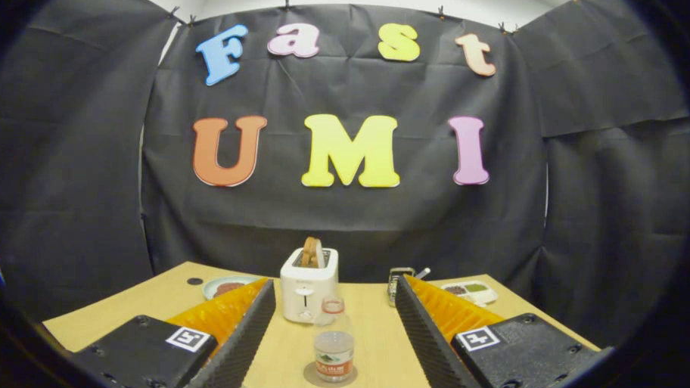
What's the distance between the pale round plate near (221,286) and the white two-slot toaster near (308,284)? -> 32.1 centimeters.
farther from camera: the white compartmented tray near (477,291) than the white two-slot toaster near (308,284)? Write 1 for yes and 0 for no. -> 1
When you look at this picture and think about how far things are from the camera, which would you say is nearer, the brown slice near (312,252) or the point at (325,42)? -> The brown slice near (312,252).
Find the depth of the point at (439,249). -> 85.8 centimeters.
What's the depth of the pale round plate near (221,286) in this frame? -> 61.5 centimeters.
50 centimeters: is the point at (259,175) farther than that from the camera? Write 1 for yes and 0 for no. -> 1
